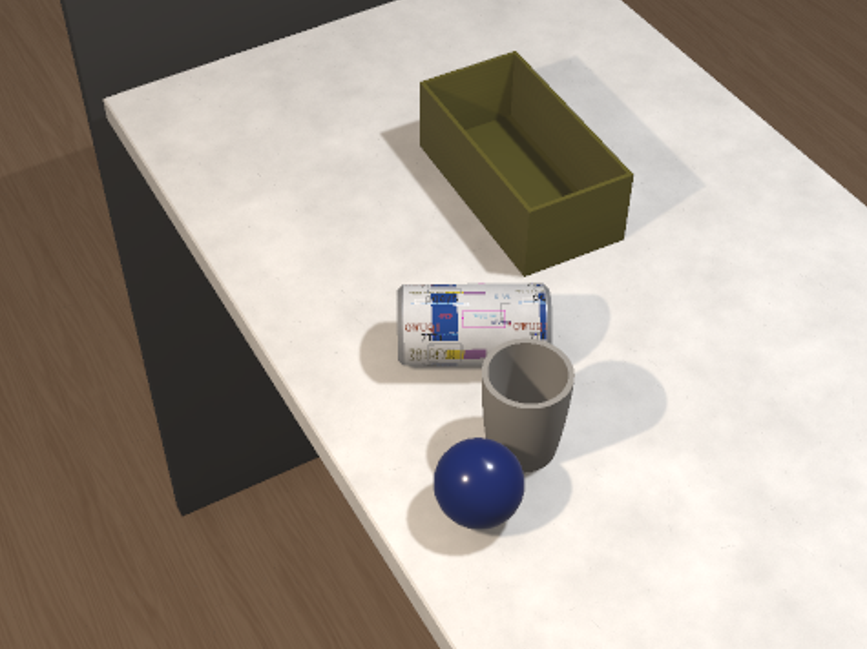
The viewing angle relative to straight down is 42°.
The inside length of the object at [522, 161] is 19.2 centimetres.
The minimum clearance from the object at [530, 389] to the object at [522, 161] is 14.9 centimetres.
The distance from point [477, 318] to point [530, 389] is 7.0 centimetres.
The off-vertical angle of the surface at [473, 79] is 0°.
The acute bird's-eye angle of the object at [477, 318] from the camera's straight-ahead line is 88°.
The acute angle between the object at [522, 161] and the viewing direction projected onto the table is 28°.
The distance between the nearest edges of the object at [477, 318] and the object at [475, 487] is 9.1 centimetres.
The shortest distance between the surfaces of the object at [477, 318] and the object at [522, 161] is 5.2 centimetres.
